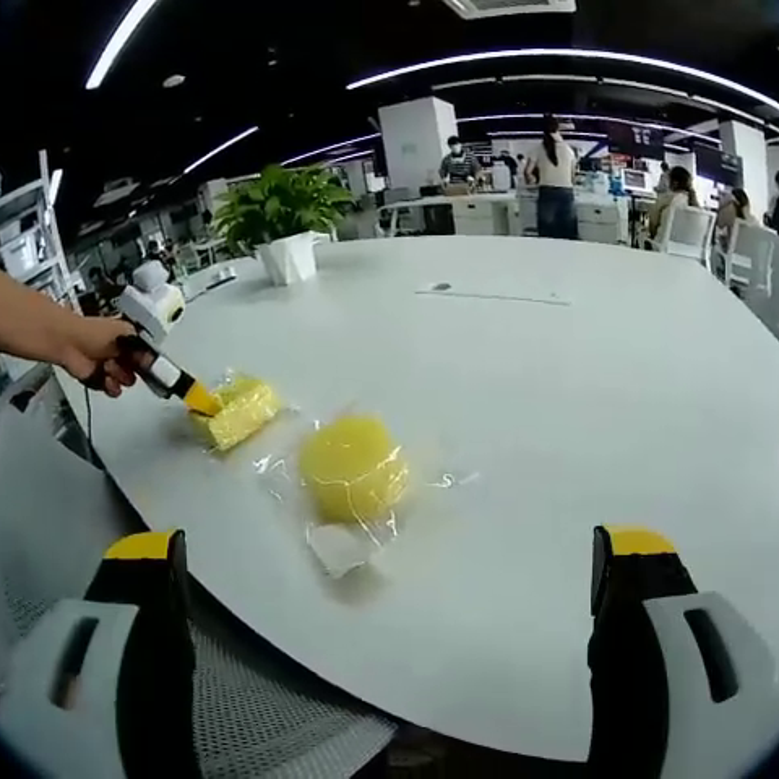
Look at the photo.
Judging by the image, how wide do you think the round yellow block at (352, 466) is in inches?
2.8 in
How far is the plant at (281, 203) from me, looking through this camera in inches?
29.0 in
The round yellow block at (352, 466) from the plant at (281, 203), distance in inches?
29.7 in
